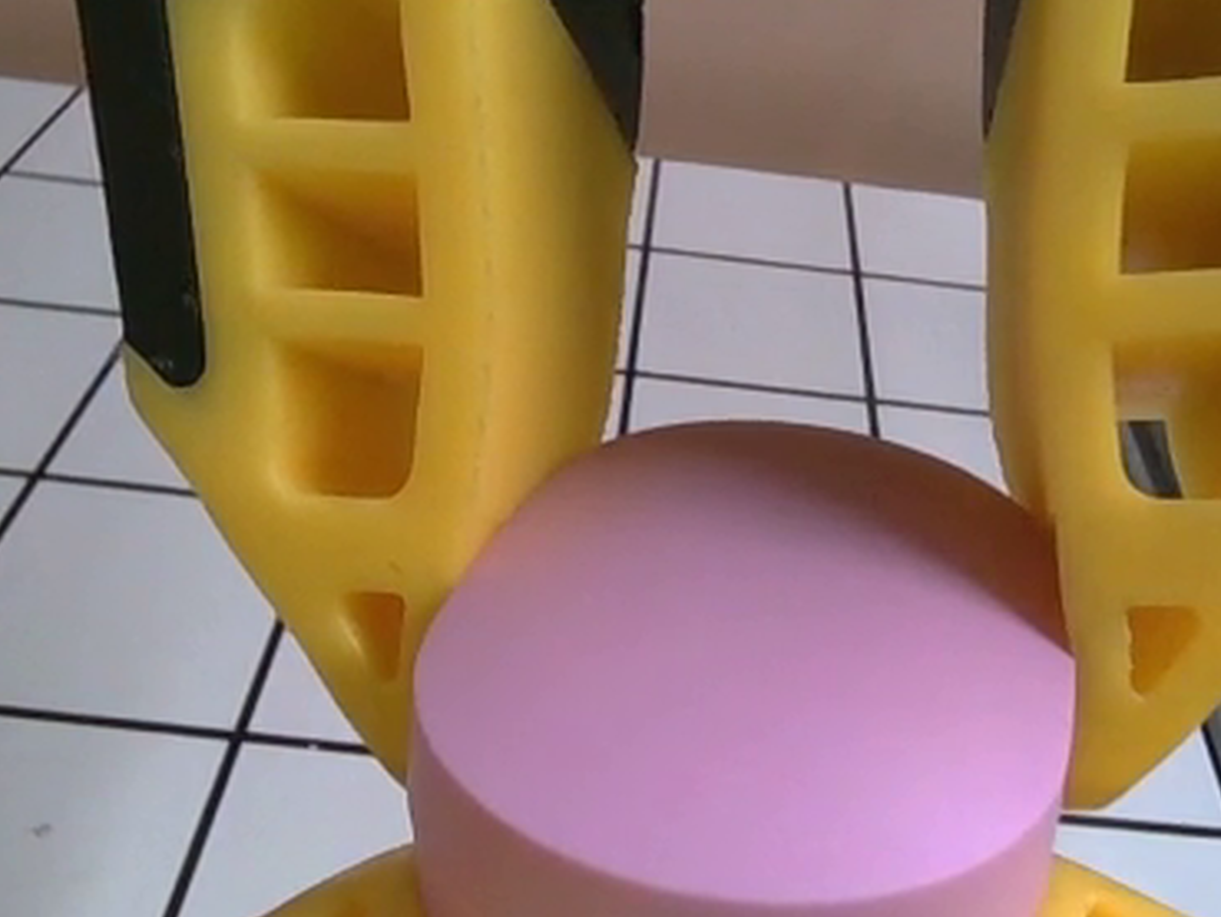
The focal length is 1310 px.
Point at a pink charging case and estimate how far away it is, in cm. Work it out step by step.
Location: (746, 686)
Edges: (412, 773), (1056, 812)
Size in pixels = sqrt((1056 - 412)^2 + (812 - 773)^2) = 645 px
Physical size ≈ 3.5 cm
Distance from the camera = focal length * physical size / size in pixels = 1310 * 3.5 / 645 = 7.1 cm
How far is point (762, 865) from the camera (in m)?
0.06
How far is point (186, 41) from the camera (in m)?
0.08
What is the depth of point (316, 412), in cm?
8.7
